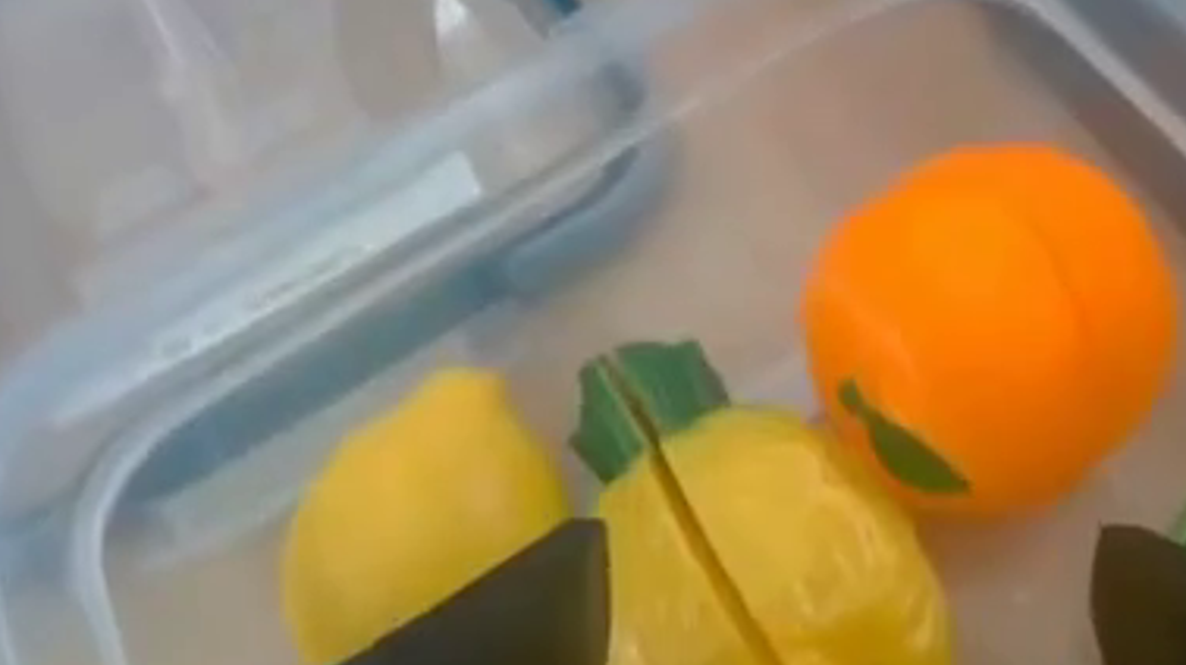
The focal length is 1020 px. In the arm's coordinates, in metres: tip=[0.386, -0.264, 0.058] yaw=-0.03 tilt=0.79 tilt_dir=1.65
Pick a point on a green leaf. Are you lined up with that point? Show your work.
Green leaf: pixel (905, 450)
Spot straight below the gripper: (847, 635)
Gap right in the picture ≈ 0.008 m
Gap up in the picture ≈ 0.026 m
Picture right, in the arm's axes = (cos(yaw), sin(yaw)) = (cos(-0.03), sin(-0.03)) = (1.000, -0.030)
Picture up, in the arm's axes = (-sin(yaw), cos(yaw)) = (0.030, 1.000)
Move = gap right × picture right + gap up × picture up = 0.008 × (1.000, -0.030) + 0.026 × (0.030, 1.000) = (0.009, 0.026) m
New position = tip + move = (0.386, -0.264) + (0.009, 0.026) = (0.395, -0.238) m
Length of the move = √(0.009² + 0.026²) = 0.028 m
Lined up (within 0.02 m)? 0.028 ≥ 0.02, so no
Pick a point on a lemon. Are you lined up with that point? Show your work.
Lemon: pixel (415, 506)
Spot straight below the gripper: (847, 635)
Gap right in the picture ≈ -0.059 m
Gap up in the picture ≈ 0.019 m
Picture right, in the arm's axes = (cos(yaw), sin(yaw)) = (cos(-0.03), sin(-0.03)) = (1.000, -0.030)
Picture up, in the arm's axes = (-sin(yaw), cos(yaw)) = (0.030, 1.000)
Move = gap right × picture right + gap up × picture up = -0.059 × (1.000, -0.030) + 0.019 × (0.030, 1.000) = (-0.058, 0.021) m
New position = tip + move = (0.386, -0.264) + (-0.058, 0.021) = (0.328, -0.243) m
Length of the move = √((-0.058)² + 0.021²) = 0.062 m
Lined up (within 0.02 m)? 0.062 ≥ 0.02, so no
